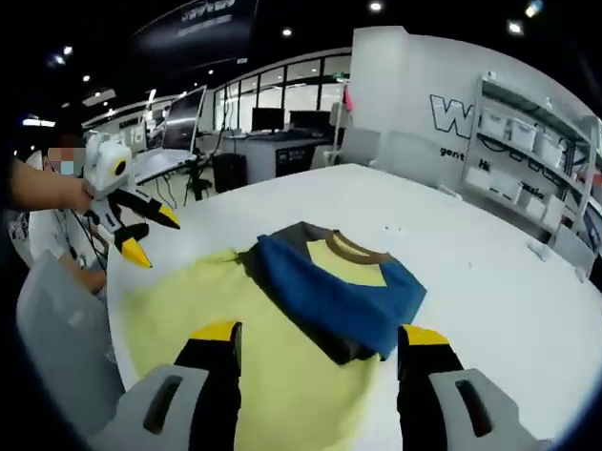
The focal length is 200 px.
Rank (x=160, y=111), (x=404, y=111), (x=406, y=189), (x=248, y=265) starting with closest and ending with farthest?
(x=248, y=265), (x=406, y=189), (x=404, y=111), (x=160, y=111)

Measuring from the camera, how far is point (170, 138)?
64.8 cm

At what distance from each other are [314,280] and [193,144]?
56.5 centimetres

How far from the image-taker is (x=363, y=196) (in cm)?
64.2

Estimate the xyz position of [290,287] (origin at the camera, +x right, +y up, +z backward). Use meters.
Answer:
(-0.015, -0.088, -0.277)

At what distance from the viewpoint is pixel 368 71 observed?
195.0cm

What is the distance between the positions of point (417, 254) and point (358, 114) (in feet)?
8.166

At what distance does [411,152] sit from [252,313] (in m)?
1.515

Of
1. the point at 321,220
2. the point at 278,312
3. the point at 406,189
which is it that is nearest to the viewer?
the point at 278,312

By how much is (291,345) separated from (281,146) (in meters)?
2.195

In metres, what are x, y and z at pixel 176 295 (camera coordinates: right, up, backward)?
(-0.197, -0.105, -0.257)

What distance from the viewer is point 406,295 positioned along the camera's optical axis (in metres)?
0.262

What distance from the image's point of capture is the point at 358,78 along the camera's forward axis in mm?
2080

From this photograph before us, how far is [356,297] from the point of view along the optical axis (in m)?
0.247

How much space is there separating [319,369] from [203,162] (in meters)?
4.629

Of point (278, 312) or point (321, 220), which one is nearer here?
point (278, 312)

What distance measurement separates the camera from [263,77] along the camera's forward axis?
158.95 inches

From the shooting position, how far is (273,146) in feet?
6.863

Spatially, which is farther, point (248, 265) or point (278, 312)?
point (248, 265)

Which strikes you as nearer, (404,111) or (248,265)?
(248,265)

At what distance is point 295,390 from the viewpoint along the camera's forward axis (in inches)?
6.14

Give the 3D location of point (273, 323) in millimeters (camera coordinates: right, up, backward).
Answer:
(-37, -124, -233)

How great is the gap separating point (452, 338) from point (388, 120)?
8.297 ft
